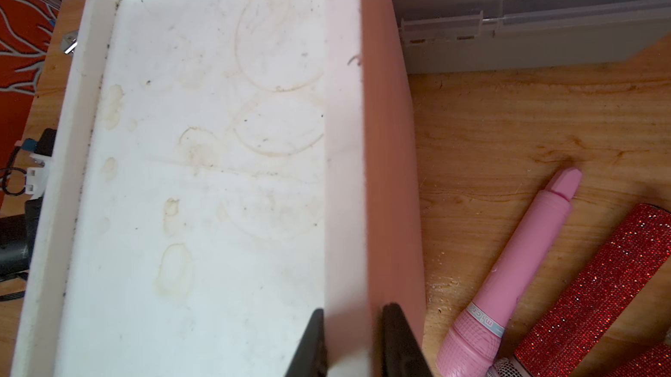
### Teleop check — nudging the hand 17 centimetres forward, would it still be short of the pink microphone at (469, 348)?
no

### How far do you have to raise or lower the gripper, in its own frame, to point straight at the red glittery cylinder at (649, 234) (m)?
0.085 metres down

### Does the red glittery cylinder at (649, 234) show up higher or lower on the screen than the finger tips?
higher

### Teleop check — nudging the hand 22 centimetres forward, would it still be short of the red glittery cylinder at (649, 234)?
no

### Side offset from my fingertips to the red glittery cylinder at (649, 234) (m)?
0.260 metres right

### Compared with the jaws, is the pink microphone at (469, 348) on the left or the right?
right

